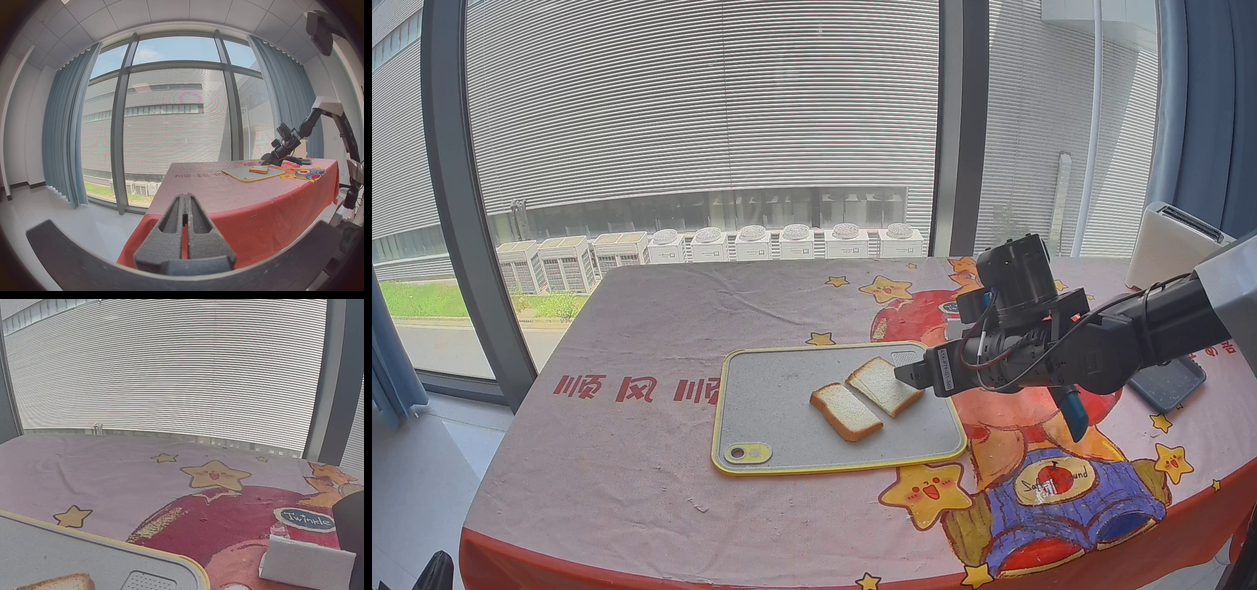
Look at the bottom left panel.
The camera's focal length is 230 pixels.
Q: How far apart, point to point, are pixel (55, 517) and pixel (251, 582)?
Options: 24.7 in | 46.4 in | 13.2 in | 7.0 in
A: 7.0 in
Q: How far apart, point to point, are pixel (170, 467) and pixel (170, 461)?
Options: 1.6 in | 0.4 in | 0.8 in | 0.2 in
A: 0.8 in
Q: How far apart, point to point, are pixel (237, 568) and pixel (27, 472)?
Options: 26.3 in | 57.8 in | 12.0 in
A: 12.0 in
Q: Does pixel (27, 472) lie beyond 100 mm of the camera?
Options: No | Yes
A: Yes
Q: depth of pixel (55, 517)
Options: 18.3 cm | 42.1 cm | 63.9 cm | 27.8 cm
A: 18.3 cm
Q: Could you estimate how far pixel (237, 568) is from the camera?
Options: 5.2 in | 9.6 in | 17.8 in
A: 5.2 in
